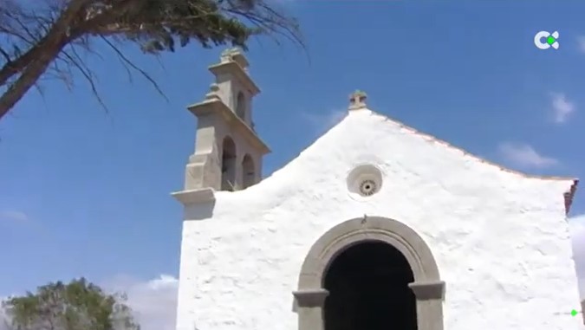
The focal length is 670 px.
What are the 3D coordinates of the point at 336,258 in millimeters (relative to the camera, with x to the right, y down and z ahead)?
(682, 1445, 10375)

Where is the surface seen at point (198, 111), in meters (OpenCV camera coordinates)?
(-1.62, -0.93, 11.62)

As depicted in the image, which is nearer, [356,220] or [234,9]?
[234,9]

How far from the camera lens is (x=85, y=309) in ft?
81.3

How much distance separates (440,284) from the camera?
9.16m

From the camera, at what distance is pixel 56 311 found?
24.4 metres

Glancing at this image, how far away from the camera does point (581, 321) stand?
8.59 m

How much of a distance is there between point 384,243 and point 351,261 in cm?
253

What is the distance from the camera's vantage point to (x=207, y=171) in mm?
11062

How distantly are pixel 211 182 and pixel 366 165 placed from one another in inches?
104

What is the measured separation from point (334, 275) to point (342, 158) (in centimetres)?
261

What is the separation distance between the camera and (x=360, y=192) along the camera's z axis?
33.1ft

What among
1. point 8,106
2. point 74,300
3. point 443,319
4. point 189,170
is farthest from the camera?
point 74,300

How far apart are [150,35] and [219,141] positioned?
13.6ft

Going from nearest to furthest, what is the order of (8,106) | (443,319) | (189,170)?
(8,106), (443,319), (189,170)

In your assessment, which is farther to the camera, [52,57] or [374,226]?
[374,226]

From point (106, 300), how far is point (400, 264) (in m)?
15.8

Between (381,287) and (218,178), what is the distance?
462 cm

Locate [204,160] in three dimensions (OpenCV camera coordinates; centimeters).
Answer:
(-145, -7, 1114)

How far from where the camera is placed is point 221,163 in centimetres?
1166

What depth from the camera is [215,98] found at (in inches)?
459

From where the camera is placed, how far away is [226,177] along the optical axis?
12.4 metres

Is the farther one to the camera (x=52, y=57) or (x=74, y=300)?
(x=74, y=300)
